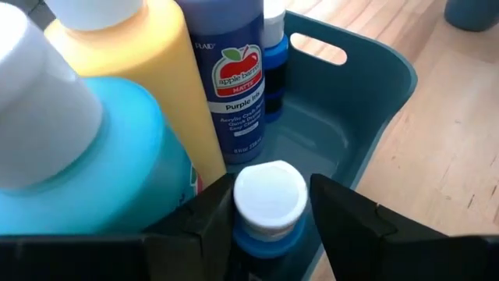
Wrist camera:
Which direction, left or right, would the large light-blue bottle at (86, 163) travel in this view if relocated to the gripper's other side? right
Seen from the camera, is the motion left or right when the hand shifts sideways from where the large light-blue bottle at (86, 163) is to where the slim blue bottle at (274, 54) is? right
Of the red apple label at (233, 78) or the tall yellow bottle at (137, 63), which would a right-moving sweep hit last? the red apple label
